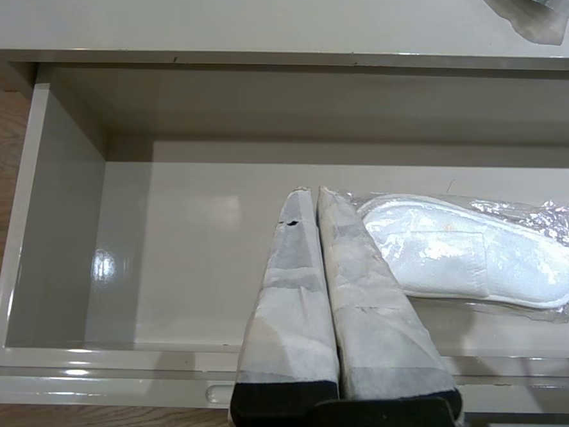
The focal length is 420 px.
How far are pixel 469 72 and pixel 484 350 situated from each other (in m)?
0.325

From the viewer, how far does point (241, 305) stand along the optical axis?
514 millimetres

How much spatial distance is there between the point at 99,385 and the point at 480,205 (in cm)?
47.8

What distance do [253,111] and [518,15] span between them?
0.278m

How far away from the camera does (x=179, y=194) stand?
0.550 metres

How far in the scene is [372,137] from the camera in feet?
1.855

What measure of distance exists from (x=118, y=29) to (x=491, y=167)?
0.485 metres

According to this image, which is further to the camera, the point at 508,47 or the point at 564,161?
the point at 564,161

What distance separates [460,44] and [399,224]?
0.680 ft

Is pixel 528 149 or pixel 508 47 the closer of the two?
pixel 508 47

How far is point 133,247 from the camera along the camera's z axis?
1.735 ft

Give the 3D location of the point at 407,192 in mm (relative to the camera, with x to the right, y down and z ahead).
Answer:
(164, -27, 559)

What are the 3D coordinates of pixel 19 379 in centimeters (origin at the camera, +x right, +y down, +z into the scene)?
(-19.9, 12.5, 30.6)

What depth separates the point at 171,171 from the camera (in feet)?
1.834

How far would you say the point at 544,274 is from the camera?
49.7 cm

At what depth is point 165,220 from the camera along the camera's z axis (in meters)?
0.540

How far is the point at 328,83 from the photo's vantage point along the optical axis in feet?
1.396

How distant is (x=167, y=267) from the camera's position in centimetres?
52.4

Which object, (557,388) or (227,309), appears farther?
(227,309)

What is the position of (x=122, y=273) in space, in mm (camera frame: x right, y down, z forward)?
(-202, 75, 520)

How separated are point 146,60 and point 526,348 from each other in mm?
534
